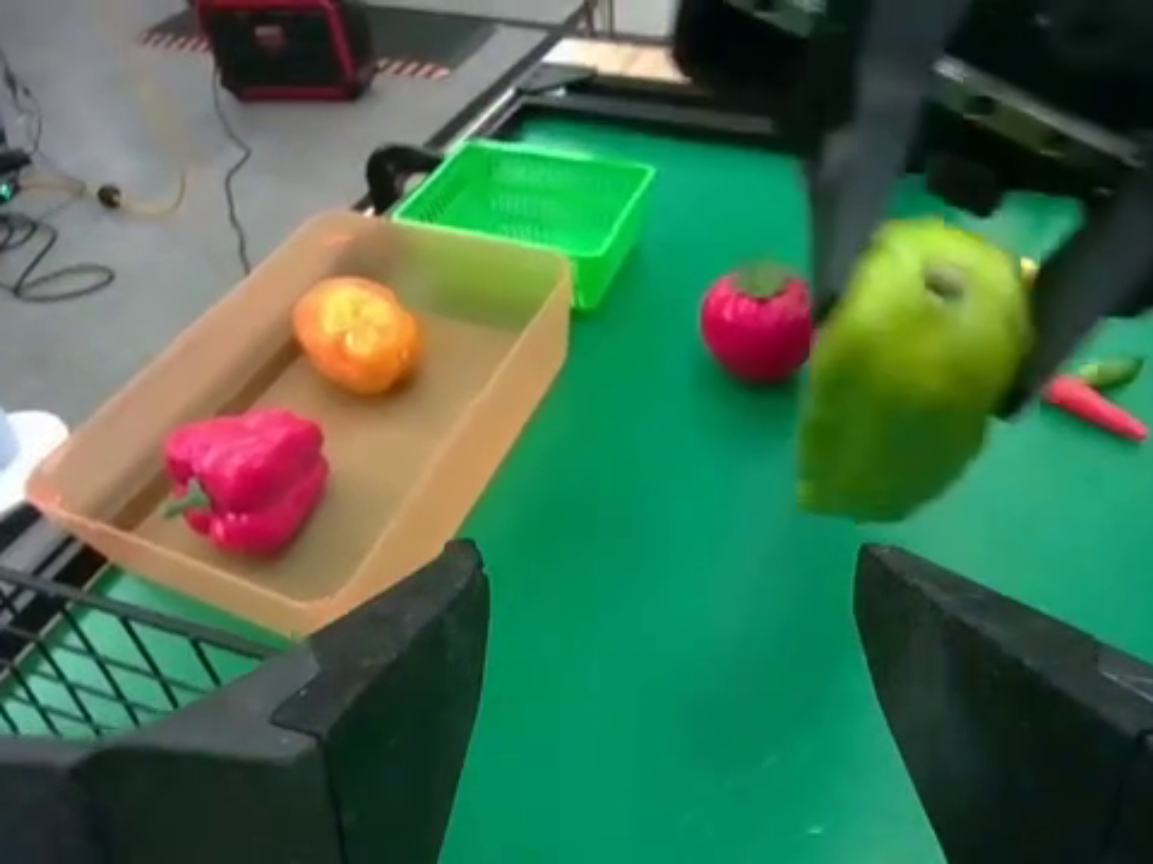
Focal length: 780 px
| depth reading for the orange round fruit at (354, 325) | 0.446 m. |
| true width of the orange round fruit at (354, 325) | 0.076 m. |
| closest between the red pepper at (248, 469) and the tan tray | The red pepper. |
